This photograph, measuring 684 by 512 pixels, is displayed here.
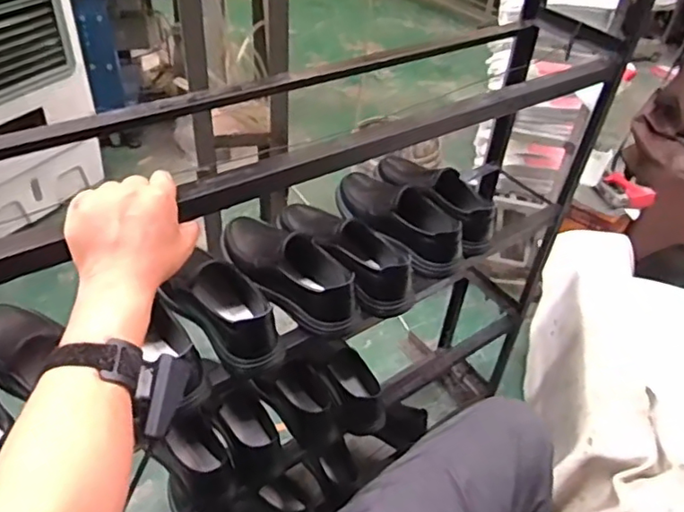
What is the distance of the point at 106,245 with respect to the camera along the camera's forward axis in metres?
0.504

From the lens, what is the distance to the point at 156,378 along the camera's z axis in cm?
48.6

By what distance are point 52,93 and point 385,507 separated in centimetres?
183.6

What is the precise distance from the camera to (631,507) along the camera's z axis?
1.045 metres

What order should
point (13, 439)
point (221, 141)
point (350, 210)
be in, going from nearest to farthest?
point (13, 439)
point (350, 210)
point (221, 141)

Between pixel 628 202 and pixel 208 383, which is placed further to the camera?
pixel 628 202

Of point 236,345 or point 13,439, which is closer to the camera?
point 13,439

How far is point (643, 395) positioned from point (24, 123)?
1.899 m

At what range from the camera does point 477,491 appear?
607 millimetres

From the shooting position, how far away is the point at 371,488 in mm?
644

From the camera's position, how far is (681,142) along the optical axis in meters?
1.970

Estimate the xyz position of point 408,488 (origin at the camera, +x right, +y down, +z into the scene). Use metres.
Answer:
(0.070, 0.244, 0.613)

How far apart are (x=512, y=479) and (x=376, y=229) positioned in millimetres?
441

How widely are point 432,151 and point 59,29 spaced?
4.170 ft

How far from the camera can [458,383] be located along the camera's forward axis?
5.318 ft

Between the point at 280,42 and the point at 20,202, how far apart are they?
3.749 ft

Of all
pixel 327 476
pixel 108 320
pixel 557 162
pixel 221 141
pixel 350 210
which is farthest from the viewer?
pixel 557 162

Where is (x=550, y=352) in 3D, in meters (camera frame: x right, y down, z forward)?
(0.556, 0.256, 1.547)

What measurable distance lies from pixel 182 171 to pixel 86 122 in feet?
6.146

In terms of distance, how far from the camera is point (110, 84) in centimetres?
223.9

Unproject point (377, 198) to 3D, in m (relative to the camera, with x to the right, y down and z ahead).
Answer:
(0.062, -0.100, 1.012)

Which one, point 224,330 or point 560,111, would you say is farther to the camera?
point 560,111

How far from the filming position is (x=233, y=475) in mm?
964
